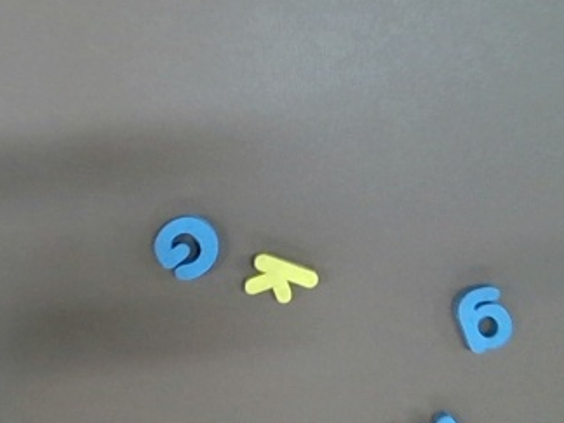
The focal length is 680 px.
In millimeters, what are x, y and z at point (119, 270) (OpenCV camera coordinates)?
(-85, 31, 342)

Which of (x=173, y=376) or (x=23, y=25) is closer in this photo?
(x=23, y=25)

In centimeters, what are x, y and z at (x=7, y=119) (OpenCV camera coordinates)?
(-13.8, -4.7, 32.5)

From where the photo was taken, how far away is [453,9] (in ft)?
1.102

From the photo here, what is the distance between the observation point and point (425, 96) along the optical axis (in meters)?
0.342

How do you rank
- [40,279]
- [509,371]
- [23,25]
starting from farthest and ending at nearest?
1. [509,371]
2. [40,279]
3. [23,25]

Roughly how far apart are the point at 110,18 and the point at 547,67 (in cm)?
21.2

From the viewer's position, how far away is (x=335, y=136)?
1.119 feet

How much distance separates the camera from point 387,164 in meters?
0.345

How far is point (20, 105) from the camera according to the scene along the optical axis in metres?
0.325

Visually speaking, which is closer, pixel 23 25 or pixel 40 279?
pixel 23 25

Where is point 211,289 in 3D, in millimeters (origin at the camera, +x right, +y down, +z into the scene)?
(-37, 41, 348)

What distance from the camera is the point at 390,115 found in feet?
1.120

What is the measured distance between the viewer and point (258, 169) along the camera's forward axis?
0.340 metres

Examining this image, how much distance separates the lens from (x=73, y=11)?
32.0cm

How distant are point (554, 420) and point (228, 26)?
0.865 ft

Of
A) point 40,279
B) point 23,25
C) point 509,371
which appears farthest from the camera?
point 509,371

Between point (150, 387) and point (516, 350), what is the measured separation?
191 millimetres

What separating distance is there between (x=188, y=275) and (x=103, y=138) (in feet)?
0.269

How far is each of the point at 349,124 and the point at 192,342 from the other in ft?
0.450

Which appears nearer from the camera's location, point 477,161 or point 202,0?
point 202,0

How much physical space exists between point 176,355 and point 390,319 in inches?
4.43

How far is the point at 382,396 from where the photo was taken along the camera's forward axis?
365 mm
